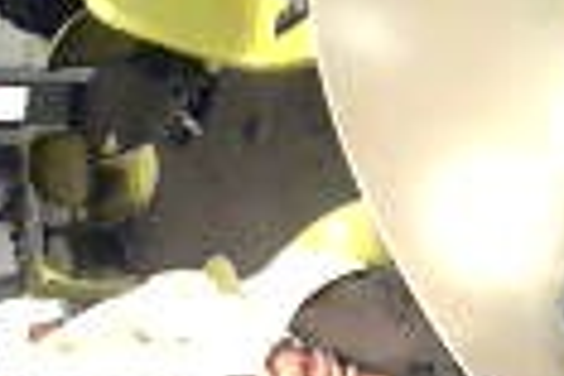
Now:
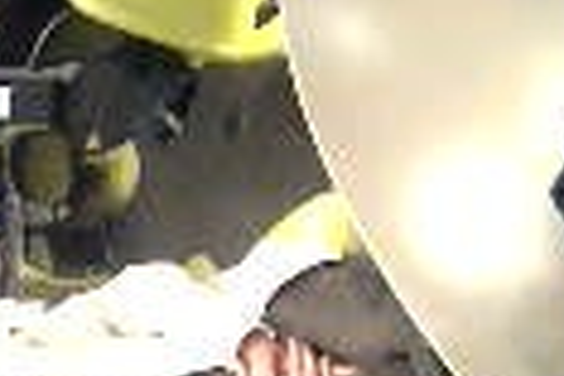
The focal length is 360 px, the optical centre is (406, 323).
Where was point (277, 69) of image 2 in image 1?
[296, 77]
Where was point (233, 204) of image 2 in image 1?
[254, 208]
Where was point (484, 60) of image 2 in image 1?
[516, 109]
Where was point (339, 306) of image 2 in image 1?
[365, 315]
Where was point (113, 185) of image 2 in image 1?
[132, 187]
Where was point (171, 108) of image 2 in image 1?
[189, 112]
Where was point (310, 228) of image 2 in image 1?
[336, 238]
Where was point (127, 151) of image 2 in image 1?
[146, 153]
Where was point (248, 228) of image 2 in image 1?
[269, 233]
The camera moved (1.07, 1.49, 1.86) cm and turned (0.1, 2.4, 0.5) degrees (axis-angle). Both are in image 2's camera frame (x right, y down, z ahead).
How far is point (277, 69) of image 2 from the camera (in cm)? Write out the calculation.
In image 1: (296, 77)
Lens distortion: too large to triangulate
Depth by eye ≈ 116.0 cm
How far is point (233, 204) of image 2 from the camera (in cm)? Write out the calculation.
In image 1: (254, 208)
Lens distortion: too large to triangulate
Depth by eye ≈ 141.0 cm
